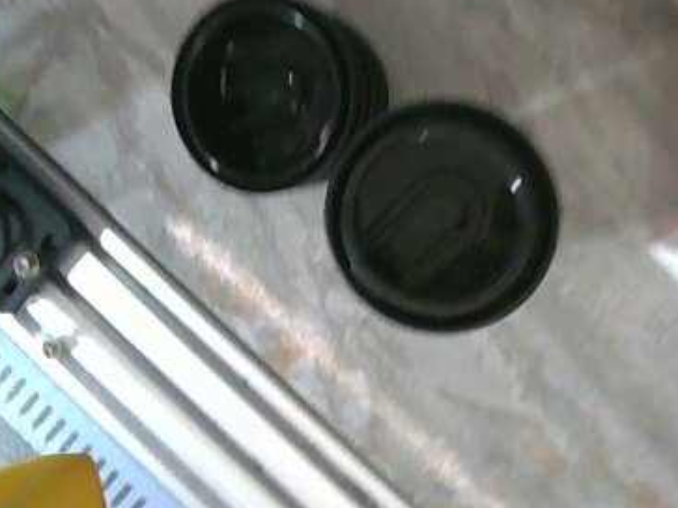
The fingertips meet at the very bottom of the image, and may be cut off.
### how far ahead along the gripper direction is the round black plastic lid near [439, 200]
Roughly 16.9 cm.

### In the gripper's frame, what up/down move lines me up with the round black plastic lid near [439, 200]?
Down 3.7 cm.

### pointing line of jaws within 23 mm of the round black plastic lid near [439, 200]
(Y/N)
N

